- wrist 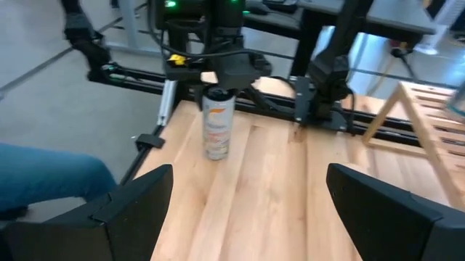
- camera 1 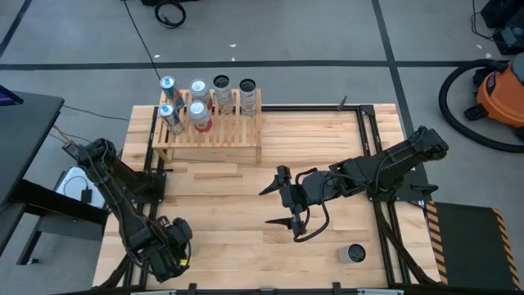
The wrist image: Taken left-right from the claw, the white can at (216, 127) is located 4 cm to the left.
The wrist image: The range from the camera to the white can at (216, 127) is 44 cm.
